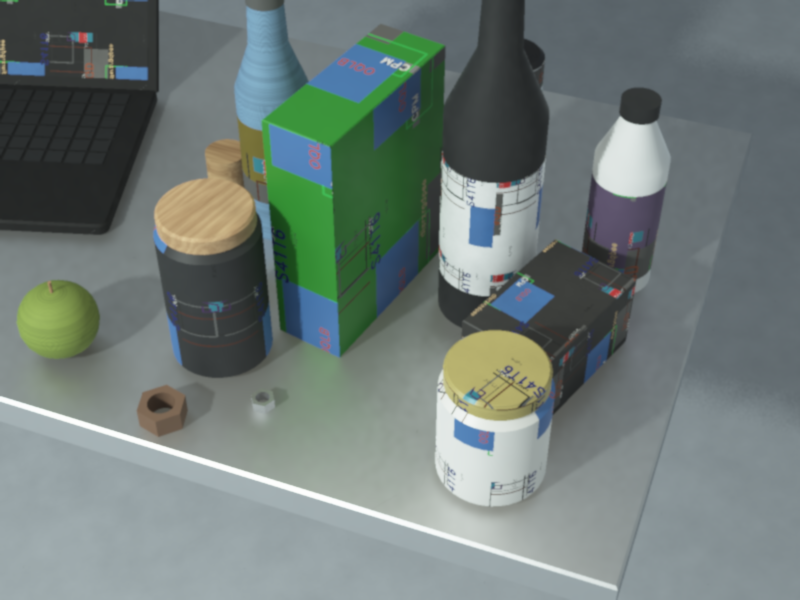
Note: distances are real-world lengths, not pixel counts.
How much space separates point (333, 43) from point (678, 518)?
1.310 meters

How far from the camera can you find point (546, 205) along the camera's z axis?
3.692 ft

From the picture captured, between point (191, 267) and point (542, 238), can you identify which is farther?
point (542, 238)

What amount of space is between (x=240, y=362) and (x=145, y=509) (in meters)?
0.852

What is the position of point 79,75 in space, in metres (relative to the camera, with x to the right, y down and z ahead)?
(-0.312, -0.218, 1.236)

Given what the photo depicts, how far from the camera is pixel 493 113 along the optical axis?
0.875m

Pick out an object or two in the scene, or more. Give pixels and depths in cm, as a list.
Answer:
- nut [158,402]: 94.4 cm

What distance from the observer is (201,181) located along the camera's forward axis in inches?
36.32

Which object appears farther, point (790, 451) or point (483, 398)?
point (790, 451)

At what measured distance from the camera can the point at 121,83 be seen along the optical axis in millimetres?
1236

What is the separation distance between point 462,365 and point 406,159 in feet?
0.635

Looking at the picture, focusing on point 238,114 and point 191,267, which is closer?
point 191,267

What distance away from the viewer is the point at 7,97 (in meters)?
1.225

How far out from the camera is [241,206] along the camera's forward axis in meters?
0.902

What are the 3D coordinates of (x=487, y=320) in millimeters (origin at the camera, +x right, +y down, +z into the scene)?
(64, 15, 923)

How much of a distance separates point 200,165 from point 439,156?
0.269 m

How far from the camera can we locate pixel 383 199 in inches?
37.35

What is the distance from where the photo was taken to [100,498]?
5.767 ft
